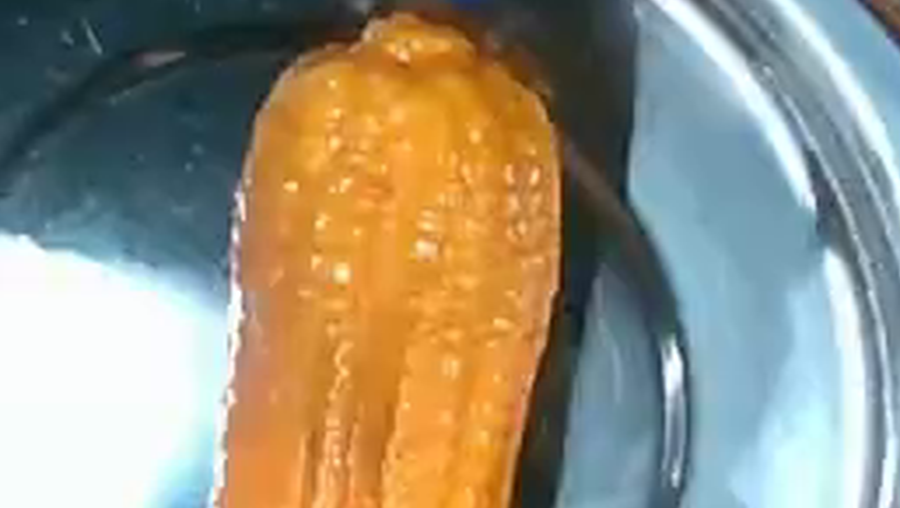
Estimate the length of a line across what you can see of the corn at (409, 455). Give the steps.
Real size ≈ 4.2 cm
Edges: (224, 437), (521, 466)
Apparent size = √((521 - 224)² + (466 - 437)²) = 298 px
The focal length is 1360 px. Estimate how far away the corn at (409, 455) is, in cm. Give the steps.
Depth = focal length × real size / apparent size = 1360 × 4.2 / 298 = 19.2 cm
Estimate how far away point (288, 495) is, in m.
0.187
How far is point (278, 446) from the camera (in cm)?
18.8
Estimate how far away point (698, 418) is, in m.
0.222
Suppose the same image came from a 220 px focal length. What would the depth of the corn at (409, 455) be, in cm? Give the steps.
Depth = focal length × real size / apparent size = 220 × 4.2 / 298 = 3.1 cm
